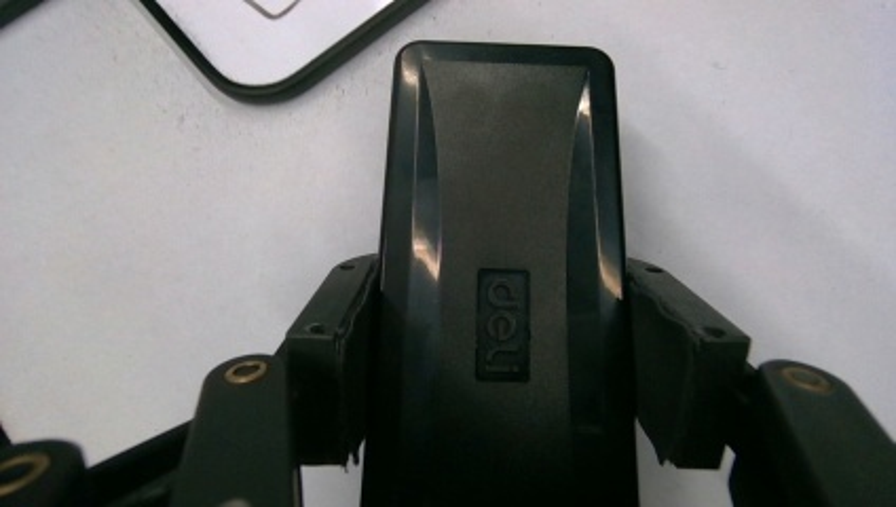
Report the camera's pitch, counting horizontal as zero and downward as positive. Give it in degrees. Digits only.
76
